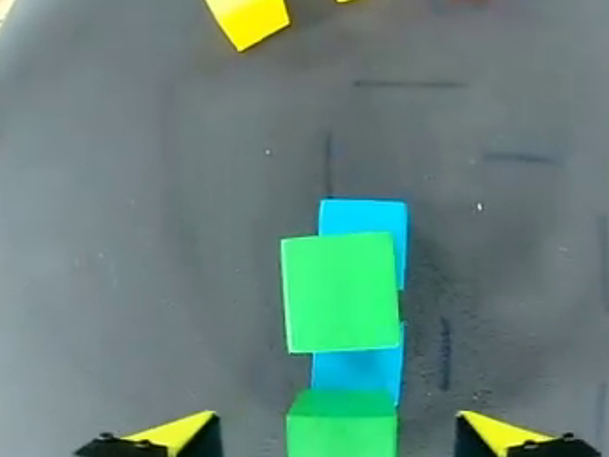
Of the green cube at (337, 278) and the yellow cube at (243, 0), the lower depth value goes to the green cube.
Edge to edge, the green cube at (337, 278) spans 1.1 inches.
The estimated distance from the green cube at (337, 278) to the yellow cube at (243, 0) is 5.5 inches.
